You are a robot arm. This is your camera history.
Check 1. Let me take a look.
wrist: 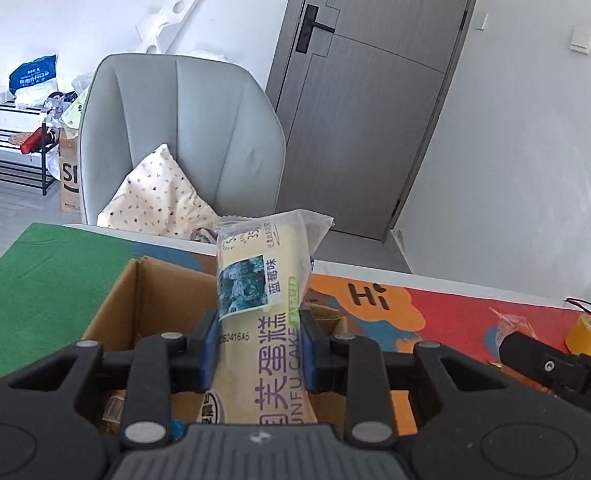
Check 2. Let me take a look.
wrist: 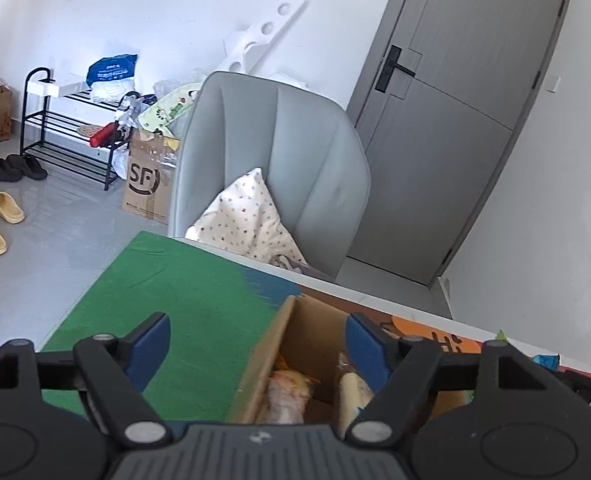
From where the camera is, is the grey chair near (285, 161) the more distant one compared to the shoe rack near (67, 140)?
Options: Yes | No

No

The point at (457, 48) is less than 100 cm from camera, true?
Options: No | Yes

No

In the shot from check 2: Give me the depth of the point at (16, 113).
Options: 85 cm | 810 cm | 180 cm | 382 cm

180 cm

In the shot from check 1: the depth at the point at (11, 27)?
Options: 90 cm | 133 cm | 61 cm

133 cm

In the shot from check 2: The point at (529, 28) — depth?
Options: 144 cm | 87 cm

144 cm

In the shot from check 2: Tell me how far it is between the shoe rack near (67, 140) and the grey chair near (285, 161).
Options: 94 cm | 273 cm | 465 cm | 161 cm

161 cm

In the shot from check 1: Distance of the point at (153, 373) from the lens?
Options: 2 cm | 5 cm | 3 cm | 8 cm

8 cm

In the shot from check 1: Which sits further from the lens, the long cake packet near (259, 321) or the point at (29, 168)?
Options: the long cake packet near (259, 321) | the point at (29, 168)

the point at (29, 168)

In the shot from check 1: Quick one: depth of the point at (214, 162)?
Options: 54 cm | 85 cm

85 cm

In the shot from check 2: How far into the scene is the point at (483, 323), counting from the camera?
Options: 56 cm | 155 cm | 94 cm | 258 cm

155 cm

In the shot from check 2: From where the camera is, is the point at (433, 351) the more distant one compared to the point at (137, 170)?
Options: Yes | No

No

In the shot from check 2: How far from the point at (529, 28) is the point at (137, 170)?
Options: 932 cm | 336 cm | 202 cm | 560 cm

202 cm

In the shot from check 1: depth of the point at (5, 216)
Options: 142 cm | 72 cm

142 cm

